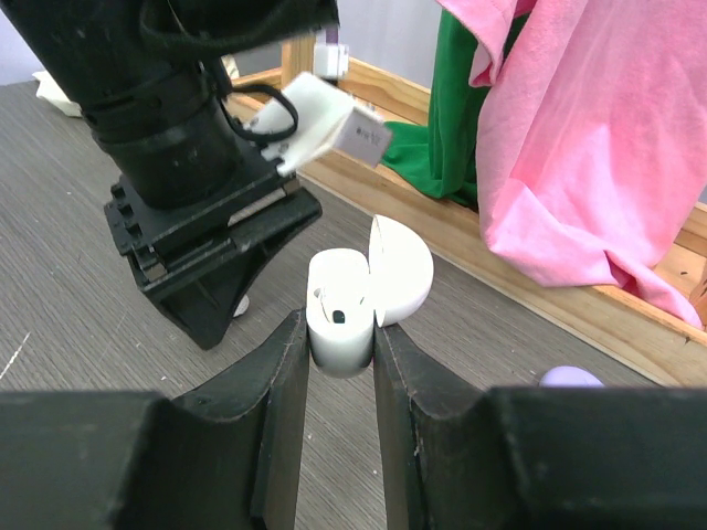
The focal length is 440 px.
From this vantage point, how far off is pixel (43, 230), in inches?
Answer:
14.5 inches
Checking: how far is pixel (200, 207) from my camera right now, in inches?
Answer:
8.0 inches
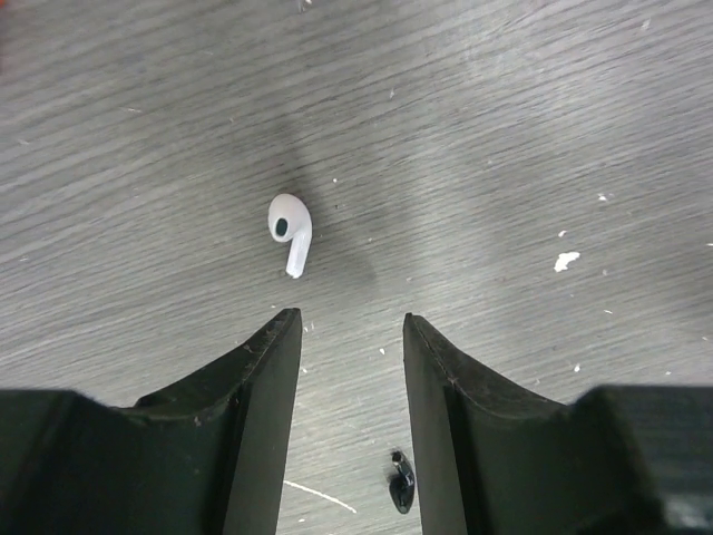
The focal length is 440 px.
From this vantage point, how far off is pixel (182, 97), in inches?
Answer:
5.1 inches
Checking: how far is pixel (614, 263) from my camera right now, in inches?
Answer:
6.9 inches
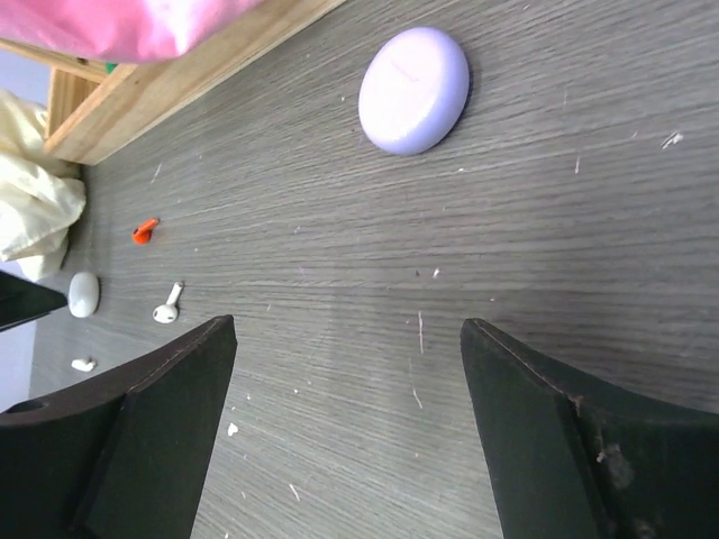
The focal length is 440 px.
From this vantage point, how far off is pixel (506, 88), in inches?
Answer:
6.4 inches
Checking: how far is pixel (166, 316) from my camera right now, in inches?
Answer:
12.9 inches
